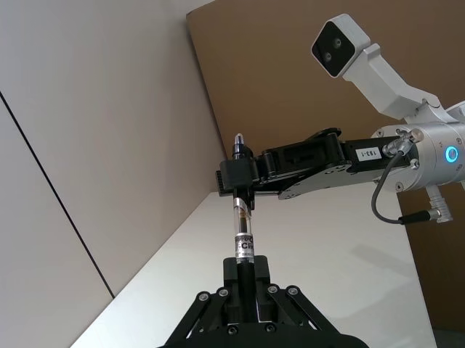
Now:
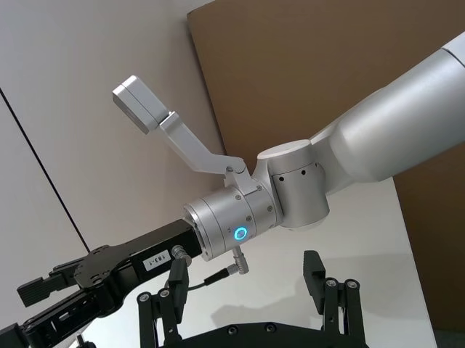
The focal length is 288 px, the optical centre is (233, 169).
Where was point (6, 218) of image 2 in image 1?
[6, 221]
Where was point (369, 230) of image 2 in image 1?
[369, 232]
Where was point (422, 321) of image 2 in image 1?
[422, 323]
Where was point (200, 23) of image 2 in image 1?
[200, 24]
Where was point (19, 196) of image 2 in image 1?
[19, 199]
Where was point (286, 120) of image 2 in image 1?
[286, 121]
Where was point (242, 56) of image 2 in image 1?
[241, 57]
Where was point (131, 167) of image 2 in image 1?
[131, 168]
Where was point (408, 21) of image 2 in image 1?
[408, 22]
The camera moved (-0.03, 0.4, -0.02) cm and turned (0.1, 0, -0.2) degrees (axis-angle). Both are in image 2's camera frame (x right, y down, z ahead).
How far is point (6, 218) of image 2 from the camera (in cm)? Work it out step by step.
Same point in image 1: (6, 221)
Lens distortion: small
With the camera's turn undone = (6, 221) rotated by (-0.1, 0, 0.2) degrees = (6, 221)
Disparity in y = 221 - 218 = 3 px, too small to triangulate
Estimated depth ≈ 39.6 cm
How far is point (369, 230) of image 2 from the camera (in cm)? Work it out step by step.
Same point in image 1: (369, 232)
Lens distortion: small
With the camera's turn undone = (369, 232) rotated by (-0.1, 0, 0.2) degrees = (369, 233)
Disparity in y = 233 - 230 = 3 px, too small to triangulate
Estimated depth ≈ 53.6 cm
